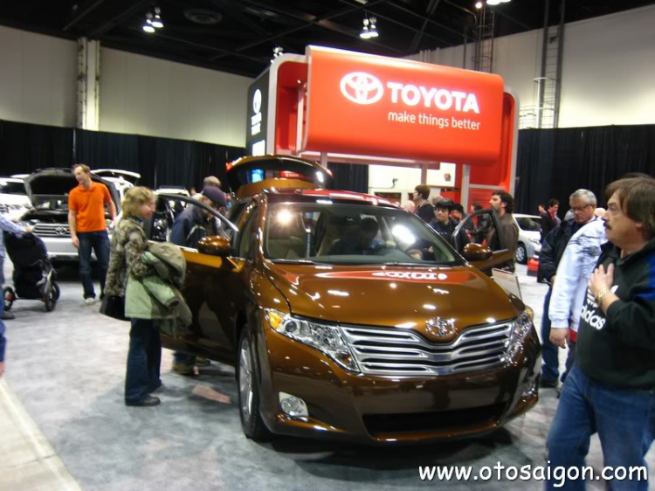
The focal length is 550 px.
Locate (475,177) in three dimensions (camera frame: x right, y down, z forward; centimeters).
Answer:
(270, -123, 1005)

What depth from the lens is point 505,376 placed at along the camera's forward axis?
2.78 m

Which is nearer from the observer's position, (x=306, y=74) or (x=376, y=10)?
(x=306, y=74)

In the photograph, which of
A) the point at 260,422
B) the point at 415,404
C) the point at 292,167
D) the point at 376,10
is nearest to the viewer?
the point at 415,404

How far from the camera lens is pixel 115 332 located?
19.1 ft

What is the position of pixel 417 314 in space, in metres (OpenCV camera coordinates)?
(0.45, 0.34, 2.74)

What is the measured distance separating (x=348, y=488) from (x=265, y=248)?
148cm

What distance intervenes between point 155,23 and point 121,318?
48.8 feet

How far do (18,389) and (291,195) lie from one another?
95.5 inches

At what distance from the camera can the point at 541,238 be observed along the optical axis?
13320 millimetres

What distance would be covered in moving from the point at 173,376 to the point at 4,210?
304 inches

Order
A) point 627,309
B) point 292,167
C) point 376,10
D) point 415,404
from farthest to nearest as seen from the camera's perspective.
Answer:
point 376,10
point 292,167
point 415,404
point 627,309

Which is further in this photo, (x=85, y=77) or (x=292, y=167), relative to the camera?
(x=85, y=77)

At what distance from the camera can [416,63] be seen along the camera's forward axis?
8328 millimetres

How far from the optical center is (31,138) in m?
18.6

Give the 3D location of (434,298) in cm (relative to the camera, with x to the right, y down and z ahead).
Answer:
(56, 28, 290)

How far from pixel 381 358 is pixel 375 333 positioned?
0.40 ft

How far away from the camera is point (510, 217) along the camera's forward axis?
18.2ft

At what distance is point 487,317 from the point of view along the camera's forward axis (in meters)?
2.86

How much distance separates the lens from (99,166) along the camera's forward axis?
799 inches

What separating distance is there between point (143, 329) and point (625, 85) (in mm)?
17173

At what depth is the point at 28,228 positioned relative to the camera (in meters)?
5.49

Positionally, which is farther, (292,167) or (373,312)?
(292,167)
